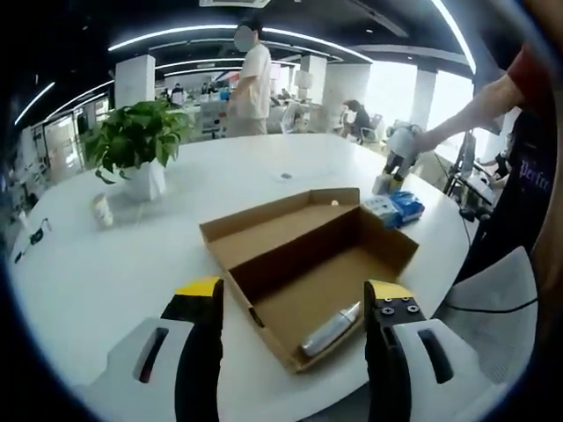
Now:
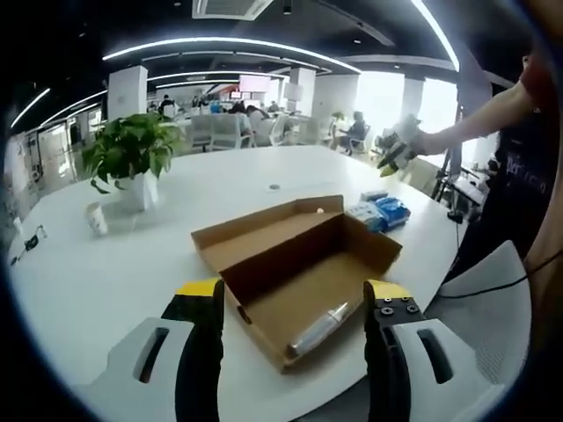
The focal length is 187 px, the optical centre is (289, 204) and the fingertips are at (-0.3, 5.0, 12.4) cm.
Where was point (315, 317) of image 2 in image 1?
[327, 316]
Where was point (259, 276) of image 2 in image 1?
[270, 272]
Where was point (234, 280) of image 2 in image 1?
[243, 275]
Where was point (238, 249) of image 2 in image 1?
[249, 242]
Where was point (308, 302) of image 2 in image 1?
[320, 300]
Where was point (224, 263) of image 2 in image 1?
[234, 257]
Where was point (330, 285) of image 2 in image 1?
[343, 282]
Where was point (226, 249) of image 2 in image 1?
[236, 242]
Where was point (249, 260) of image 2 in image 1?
[260, 255]
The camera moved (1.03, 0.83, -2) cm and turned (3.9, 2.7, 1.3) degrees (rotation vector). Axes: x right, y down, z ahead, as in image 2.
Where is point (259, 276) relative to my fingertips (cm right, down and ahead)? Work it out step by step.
In image 1: (270, 272)
Lens distortion: too large to triangulate
Depth ≈ 28.8 cm
Right of the camera ≈ -5.0 cm
Down from the camera ≈ 11.8 cm
Offset = (right, down, depth) - fingertips = (-5.0, 11.8, 28.8) - (-0.3, 5.0, 12.4) = (-4.7, 6.8, 16.4) cm
Is that point where the fingertips would close? no
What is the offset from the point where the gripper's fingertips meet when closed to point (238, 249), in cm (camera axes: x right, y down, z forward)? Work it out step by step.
In image 1: (249, 242)
Lens distortion: small
Corrected for the turn = (249, 242) rotated by (-3.9, -2.7, -1.3) degrees = (240, 257)
Parallax in y = 257 - 249 = 8 px, too small to triangulate
Depth ≈ 32.5 cm
Right of the camera ≈ -9.2 cm
Down from the camera ≈ 8.2 cm
Offset = (right, down, depth) - fingertips = (-9.2, 8.2, 32.5) - (-0.3, 5.0, 12.4) = (-8.9, 3.2, 20.1) cm
Is that point where the fingertips would close? no
